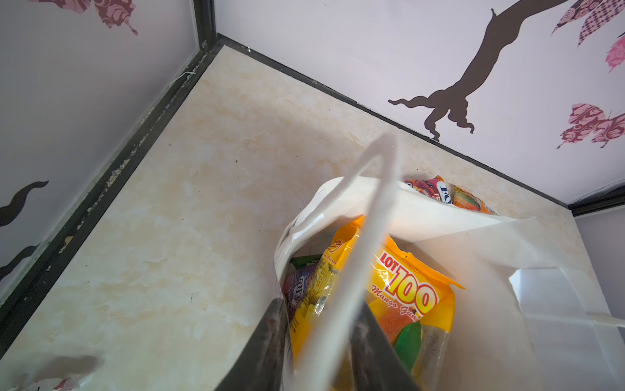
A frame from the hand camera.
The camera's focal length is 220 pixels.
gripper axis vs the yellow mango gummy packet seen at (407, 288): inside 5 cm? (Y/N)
N
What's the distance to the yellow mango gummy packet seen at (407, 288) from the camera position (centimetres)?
19.0
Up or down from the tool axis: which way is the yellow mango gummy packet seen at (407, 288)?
down
